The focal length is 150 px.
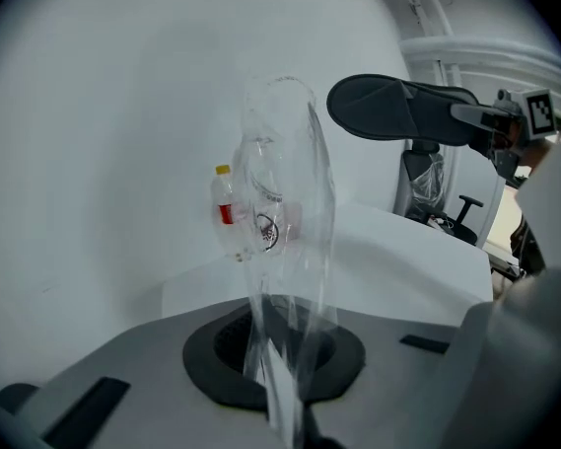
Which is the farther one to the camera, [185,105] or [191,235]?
[191,235]

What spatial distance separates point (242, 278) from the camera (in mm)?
333

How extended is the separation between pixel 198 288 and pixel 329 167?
0.555 metres

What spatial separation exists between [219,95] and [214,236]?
33.0 cm

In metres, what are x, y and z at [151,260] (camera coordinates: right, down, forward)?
(-0.301, 0.085, 0.272)

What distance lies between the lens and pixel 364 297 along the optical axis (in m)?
0.256

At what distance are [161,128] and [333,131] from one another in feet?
1.693

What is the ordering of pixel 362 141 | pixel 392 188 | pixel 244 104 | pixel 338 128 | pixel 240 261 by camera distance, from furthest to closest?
pixel 392 188 → pixel 362 141 → pixel 338 128 → pixel 240 261 → pixel 244 104

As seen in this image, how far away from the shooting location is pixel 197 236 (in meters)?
0.328

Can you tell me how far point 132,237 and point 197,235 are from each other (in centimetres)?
14.9

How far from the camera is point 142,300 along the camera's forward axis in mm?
276

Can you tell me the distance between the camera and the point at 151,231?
0.255m

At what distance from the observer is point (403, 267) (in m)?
0.299

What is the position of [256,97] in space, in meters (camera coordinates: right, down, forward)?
(-0.049, -0.292, 0.275)

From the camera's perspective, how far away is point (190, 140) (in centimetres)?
24.4

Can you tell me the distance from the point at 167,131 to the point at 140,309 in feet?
1.466

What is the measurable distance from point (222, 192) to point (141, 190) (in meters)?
0.170

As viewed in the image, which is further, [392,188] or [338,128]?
[392,188]

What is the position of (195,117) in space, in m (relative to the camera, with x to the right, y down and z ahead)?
(-0.166, -0.215, 0.231)

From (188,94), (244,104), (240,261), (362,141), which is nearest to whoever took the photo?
(188,94)

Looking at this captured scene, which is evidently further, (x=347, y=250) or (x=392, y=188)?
(x=392, y=188)

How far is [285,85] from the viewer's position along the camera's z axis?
30.4cm

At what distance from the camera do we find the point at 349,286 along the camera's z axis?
28.6 centimetres
